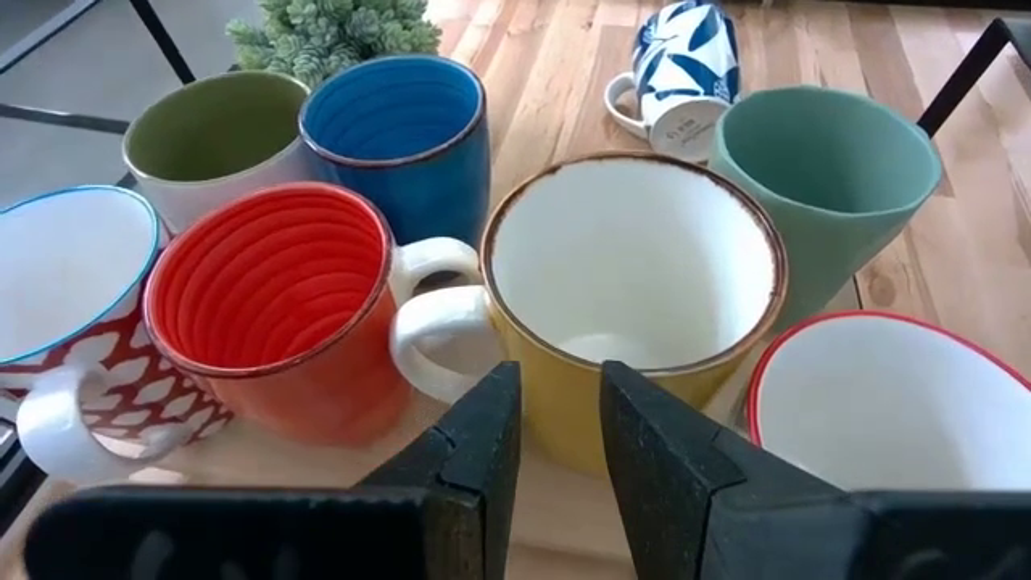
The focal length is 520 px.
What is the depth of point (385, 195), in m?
0.229
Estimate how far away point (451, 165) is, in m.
0.229
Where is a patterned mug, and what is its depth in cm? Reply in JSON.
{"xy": [91, 384], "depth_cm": 18.4}
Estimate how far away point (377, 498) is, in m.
0.035
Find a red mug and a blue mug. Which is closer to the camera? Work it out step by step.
Red mug: at (284, 279), depth ≈ 22.6 cm
Blue mug: at (395, 134), depth ≈ 27.7 cm
Depths: 22.6 < 27.7
Closer: red mug
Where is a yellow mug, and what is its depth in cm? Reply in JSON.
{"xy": [635, 263], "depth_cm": 20.5}
